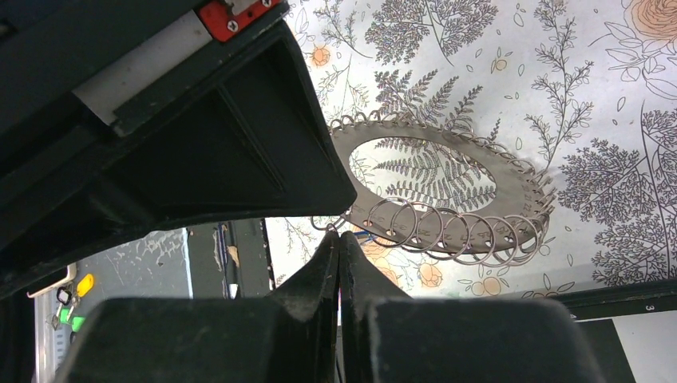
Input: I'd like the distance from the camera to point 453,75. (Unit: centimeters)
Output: ~26.1 cm
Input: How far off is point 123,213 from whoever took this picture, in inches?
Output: ~3.4 in
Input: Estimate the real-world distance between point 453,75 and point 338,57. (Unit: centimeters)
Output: ~11.0 cm
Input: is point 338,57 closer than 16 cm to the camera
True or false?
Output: false
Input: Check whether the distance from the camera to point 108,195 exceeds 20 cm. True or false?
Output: false
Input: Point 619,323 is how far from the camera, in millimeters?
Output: ~186 mm
